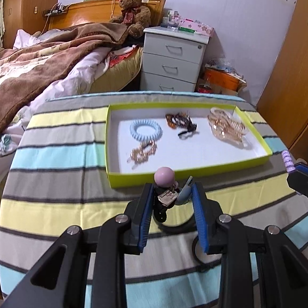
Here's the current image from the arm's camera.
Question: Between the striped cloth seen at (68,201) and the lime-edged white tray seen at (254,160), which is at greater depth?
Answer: lime-edged white tray

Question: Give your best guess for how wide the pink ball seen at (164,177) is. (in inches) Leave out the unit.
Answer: 0.6

